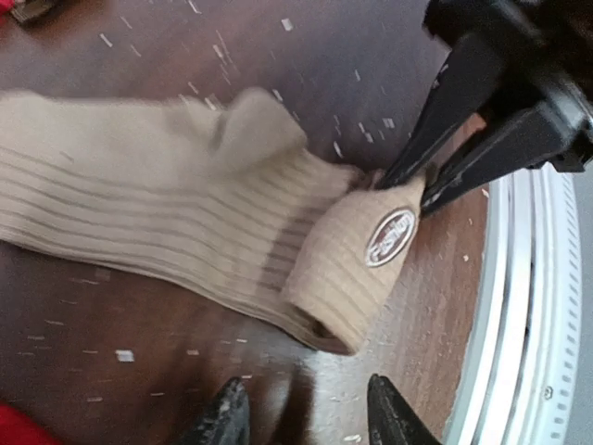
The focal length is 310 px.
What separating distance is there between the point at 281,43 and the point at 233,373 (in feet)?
0.65

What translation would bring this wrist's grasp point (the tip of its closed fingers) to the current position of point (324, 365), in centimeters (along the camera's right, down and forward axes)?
(0.8, 0.5, 3.2)

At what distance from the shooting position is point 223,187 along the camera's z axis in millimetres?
133

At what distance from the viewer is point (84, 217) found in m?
0.11

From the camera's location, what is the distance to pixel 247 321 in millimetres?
122

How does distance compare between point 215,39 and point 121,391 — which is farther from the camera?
point 215,39

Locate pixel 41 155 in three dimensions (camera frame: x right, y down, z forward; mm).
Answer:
(-123, -35, 107)

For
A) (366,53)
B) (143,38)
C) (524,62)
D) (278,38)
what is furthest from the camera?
(366,53)

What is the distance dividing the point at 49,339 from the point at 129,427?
0.159ft

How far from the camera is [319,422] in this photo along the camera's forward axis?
116mm

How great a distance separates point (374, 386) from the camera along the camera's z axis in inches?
3.32

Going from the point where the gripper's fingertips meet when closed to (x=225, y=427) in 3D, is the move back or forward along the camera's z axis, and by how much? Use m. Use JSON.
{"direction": "back", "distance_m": 0.027}

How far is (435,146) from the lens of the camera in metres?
0.11

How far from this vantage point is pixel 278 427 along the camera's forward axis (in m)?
0.11

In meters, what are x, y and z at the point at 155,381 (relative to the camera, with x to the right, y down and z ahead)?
(-0.059, 0.059, 0.103)

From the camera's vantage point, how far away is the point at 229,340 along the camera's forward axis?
0.12 meters

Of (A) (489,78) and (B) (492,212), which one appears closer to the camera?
(A) (489,78)

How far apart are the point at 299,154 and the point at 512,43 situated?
0.11m

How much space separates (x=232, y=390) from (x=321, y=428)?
0.06m

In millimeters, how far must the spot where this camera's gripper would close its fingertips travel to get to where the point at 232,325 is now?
43

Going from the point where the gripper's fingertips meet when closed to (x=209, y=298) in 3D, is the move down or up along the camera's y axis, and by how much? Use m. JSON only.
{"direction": "up", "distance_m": 0.025}

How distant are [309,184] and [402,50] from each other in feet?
0.57

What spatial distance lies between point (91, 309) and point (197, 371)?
2.00 inches

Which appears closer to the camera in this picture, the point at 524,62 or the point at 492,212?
the point at 524,62

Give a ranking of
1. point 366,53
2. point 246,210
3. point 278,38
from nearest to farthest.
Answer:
1. point 246,210
2. point 278,38
3. point 366,53

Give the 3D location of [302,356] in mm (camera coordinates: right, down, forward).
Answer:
(-1, 53, 124)

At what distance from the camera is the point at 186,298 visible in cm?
11.8
